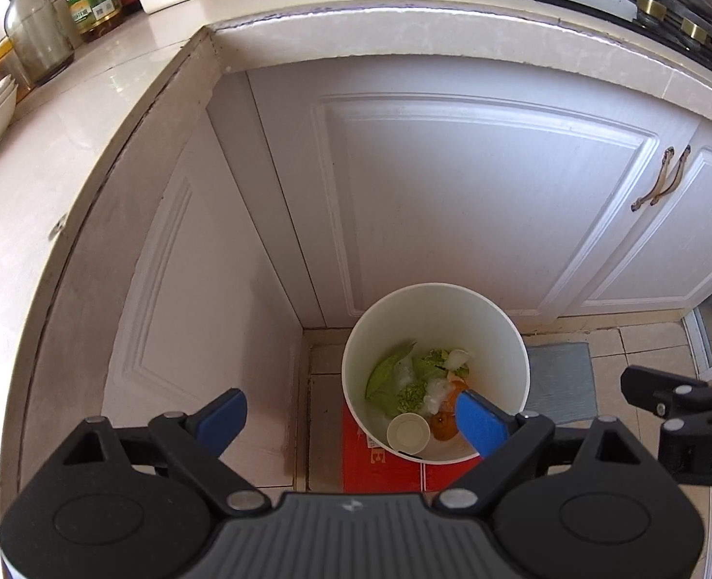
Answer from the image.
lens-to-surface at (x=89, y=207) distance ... 0.130 m
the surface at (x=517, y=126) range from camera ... 0.360 m
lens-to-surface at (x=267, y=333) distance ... 0.602 m
